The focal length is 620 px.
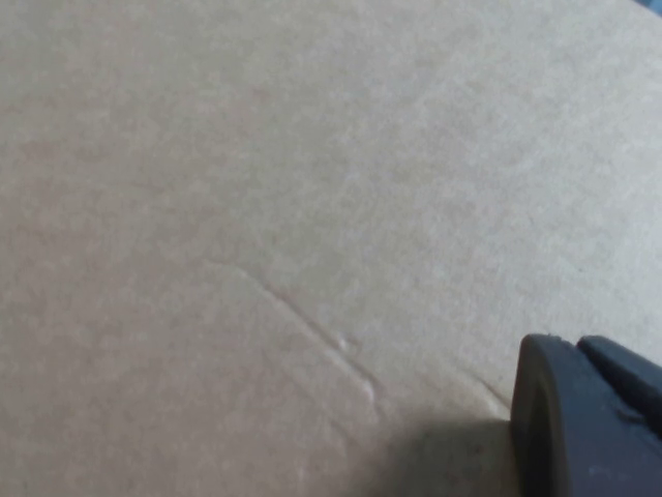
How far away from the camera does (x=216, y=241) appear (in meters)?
0.151

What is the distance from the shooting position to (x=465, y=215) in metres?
0.168

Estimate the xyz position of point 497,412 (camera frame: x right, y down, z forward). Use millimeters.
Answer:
(37, 34, 137)

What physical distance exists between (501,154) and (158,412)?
0.119 meters

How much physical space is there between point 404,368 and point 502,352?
24 millimetres

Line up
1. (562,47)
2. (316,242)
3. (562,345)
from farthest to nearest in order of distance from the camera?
(562,47)
(316,242)
(562,345)

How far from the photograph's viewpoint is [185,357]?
134mm

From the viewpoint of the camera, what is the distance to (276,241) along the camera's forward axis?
0.504 feet

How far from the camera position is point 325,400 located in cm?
13.3

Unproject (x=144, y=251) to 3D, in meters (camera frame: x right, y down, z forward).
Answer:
(-0.042, -0.001, 0.147)

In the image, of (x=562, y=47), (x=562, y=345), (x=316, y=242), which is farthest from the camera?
(x=562, y=47)

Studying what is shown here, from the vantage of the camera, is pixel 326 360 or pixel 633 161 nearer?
pixel 326 360

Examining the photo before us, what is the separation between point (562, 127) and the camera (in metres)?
0.194

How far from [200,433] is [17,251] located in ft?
0.197

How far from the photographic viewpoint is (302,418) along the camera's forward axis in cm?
13.0

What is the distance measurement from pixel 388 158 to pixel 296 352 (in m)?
0.066

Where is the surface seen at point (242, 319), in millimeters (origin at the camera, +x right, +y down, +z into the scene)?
(-18, 14, 141)

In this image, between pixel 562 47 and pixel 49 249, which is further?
pixel 562 47

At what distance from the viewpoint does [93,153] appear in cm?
16.3

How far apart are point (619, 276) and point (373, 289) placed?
66 millimetres

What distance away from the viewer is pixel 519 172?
0.181m

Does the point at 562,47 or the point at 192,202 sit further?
the point at 562,47

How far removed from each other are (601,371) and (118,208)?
0.368 ft
